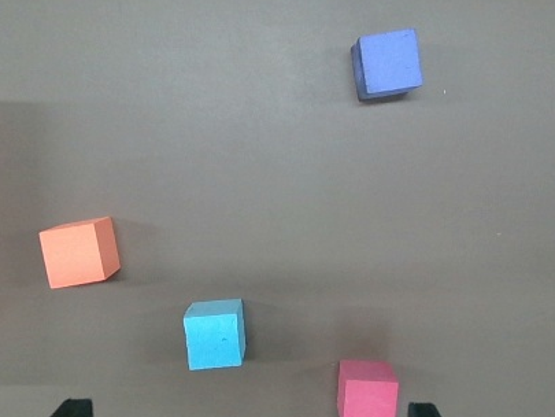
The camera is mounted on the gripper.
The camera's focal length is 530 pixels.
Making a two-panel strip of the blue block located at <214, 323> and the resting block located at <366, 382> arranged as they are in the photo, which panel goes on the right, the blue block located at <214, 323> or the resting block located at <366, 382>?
the resting block
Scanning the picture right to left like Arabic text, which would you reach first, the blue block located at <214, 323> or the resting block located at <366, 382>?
the resting block
